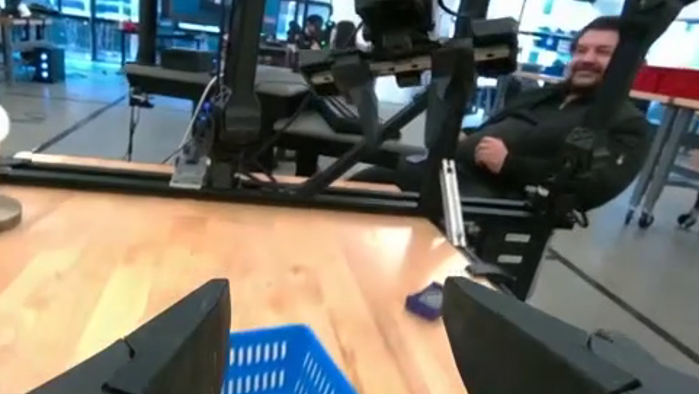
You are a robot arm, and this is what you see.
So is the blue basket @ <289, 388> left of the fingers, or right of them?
I'm going with left.

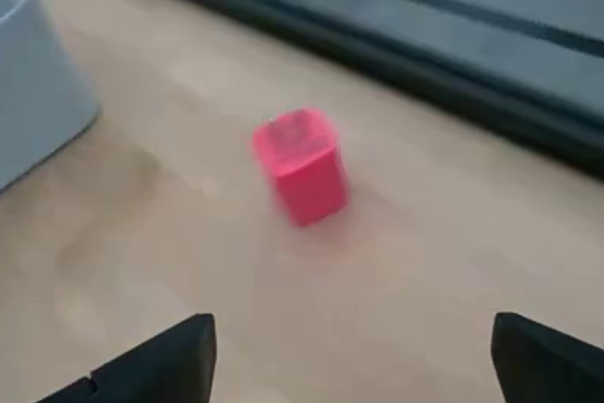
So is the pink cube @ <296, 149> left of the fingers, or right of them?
I'm going with left.

